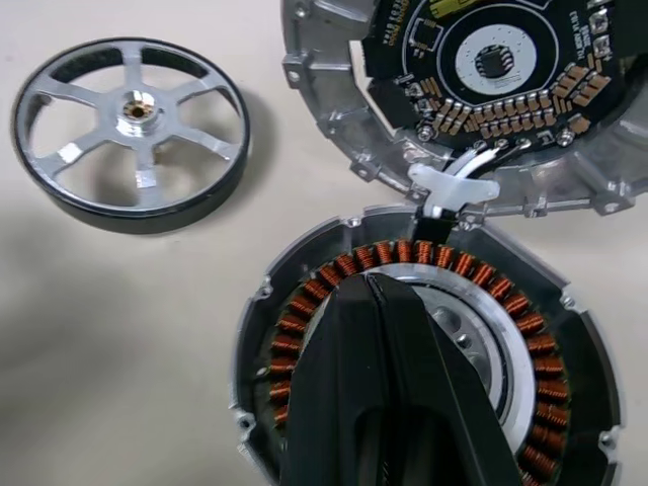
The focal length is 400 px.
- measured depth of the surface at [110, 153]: 17.5 centimetres.
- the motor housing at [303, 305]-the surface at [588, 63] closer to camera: The surface at [588, 63].
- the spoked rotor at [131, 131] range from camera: 14.6 centimetres.
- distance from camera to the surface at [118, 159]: 17.3 centimetres.
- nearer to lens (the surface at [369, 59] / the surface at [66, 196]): The surface at [369, 59].
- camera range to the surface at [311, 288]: 11.8 centimetres.
